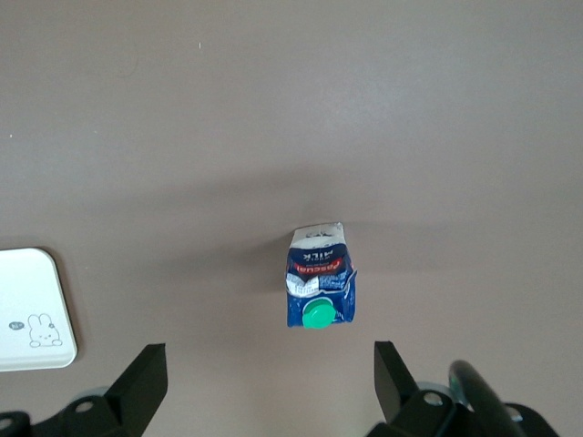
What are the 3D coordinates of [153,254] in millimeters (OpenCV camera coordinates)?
(-227, 56, 569)

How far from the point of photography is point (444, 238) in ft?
1.758

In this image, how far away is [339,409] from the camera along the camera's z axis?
619 millimetres

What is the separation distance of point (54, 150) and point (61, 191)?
0.209 feet

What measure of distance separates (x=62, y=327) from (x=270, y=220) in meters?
0.412

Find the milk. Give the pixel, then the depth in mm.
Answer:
(319, 284), 351 mm

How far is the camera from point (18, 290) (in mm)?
591

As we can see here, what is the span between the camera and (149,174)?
1.767 ft

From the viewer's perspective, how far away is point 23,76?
1.690 feet

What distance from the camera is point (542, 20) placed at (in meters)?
0.459

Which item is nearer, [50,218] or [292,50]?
[292,50]

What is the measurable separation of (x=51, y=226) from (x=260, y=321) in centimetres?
37.5

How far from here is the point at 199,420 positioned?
642mm

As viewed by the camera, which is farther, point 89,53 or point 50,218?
point 50,218

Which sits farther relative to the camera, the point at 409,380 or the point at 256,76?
the point at 256,76

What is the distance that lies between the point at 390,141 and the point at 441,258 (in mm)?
197

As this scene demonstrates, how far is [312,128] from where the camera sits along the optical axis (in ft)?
1.669

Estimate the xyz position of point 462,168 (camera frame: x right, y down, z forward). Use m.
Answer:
(0.245, -0.074, 0.510)
